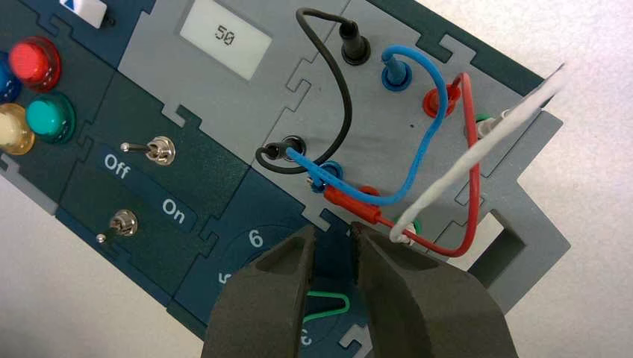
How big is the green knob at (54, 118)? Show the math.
True size ≈ 2.9 cm
Endpoints: (26, 118), (75, 118)
Apparent size = 75 - 26 = 49 px
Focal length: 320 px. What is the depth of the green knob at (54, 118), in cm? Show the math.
Depth = focal length × true size / apparent size = 320 × 2.9 / 49 = 18.9 cm
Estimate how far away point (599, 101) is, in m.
0.210
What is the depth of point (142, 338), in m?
0.335
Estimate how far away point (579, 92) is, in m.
0.211
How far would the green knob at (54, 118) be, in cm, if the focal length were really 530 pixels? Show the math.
Depth = focal length × true size / apparent size = 530 × 2.9 / 49 = 31.4 cm
